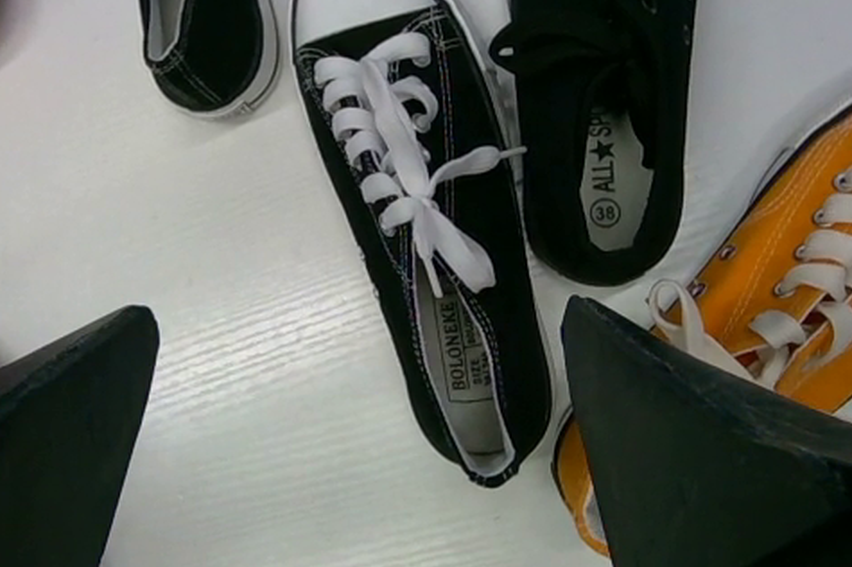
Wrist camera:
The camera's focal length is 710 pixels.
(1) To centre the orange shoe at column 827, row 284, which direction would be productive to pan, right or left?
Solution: right
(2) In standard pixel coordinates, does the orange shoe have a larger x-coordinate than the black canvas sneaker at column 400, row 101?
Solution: yes
